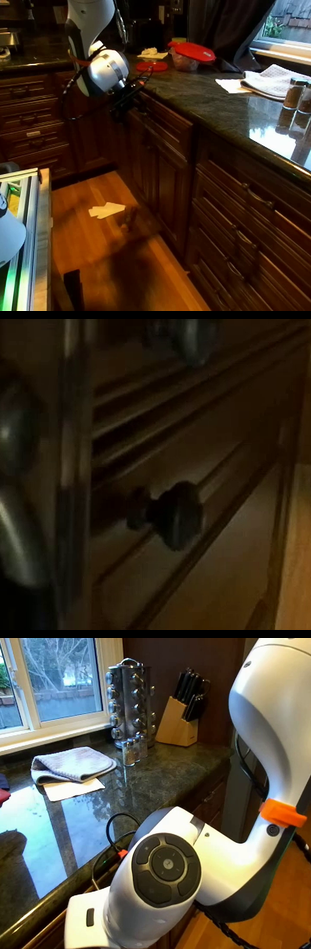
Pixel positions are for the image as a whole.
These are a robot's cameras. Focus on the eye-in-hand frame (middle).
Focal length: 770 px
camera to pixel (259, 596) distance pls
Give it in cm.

approx. 71.2 cm

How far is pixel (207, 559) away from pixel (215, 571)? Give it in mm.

approx. 29 mm

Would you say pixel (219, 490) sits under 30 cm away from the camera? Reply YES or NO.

NO

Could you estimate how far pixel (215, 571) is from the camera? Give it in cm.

approx. 51.4 cm

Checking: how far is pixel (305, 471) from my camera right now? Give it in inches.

approx. 37.2 in

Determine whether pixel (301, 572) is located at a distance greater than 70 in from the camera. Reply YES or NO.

NO

